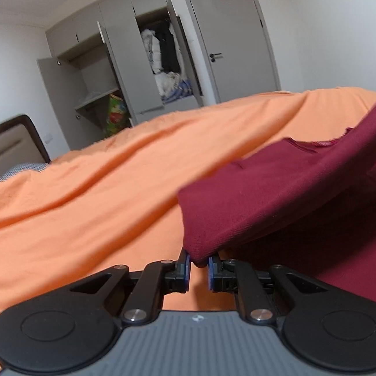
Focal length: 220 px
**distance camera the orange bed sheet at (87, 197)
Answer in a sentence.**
From the lens, the orange bed sheet at (87, 197) is about 0.39 m away.

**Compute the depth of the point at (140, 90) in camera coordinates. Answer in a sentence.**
The distance from the camera to the point at (140, 90) comes out to 2.48 m.

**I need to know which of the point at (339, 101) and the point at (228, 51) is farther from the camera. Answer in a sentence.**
Of the point at (339, 101) and the point at (228, 51), the more remote from the camera is the point at (228, 51).

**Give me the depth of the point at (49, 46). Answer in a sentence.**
Measured from the camera, the point at (49, 46) is 2.06 m away.

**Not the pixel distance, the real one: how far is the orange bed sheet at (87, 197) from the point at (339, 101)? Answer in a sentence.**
A straight line from the orange bed sheet at (87, 197) to the point at (339, 101) would be 0.70 m long.

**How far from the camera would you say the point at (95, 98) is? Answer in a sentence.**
The point at (95, 98) sits 2.67 m from the camera.

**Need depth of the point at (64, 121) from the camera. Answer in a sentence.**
The point at (64, 121) is at a depth of 2.39 m.

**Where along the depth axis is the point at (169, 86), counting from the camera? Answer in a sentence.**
Along the camera's viewing axis, the point at (169, 86) is 2.48 m out.

